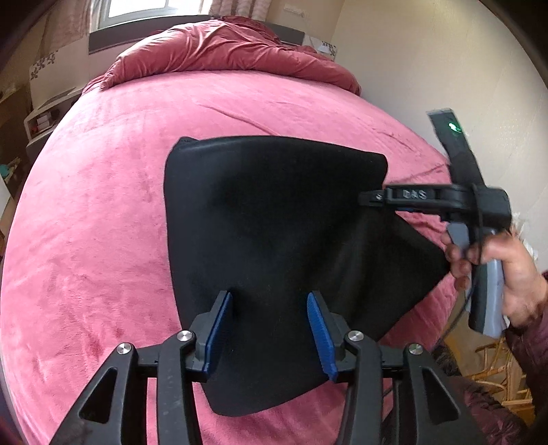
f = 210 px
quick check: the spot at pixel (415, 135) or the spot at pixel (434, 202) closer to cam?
spot at pixel (434, 202)
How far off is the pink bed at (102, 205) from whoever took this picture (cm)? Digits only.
20.4
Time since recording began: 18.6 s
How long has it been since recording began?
18.6 s
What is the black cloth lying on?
The black cloth is lying on the pink bed.
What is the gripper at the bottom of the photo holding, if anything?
Nothing, its jaws are open
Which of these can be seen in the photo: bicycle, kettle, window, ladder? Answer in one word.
Window
